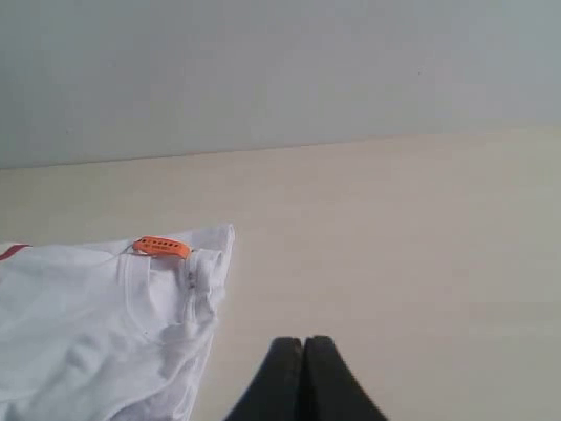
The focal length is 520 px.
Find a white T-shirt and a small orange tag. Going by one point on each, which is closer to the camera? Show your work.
White T-shirt: pixel (87, 336), depth ≈ 38.0 cm
Small orange tag: pixel (152, 246), depth ≈ 45.3 cm
Comparison: 38.0 < 45.3
Answer: white T-shirt
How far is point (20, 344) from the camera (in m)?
0.379
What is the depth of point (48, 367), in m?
0.357
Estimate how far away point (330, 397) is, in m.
0.088
